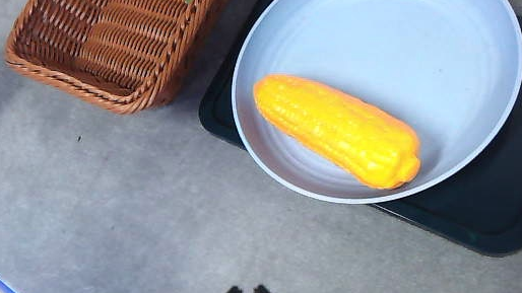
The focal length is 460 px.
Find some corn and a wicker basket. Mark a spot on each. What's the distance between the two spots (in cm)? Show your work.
Corn: pixel (346, 130), depth ≈ 29.3 cm
Wicker basket: pixel (96, 35), depth ≈ 47.5 cm
Difference across the image ≈ 24.9 cm
Depth difference = 47.5 − 29.3 = 18.2 cm
Total distance = √(difference across the image² + depth difference²) = √(24.9² + 18.2²) = 30.8 cm
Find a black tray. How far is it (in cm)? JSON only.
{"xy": [488, 208], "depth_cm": 29.1}
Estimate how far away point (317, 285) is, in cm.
32.1
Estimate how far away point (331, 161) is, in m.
0.314
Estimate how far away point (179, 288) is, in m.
0.360
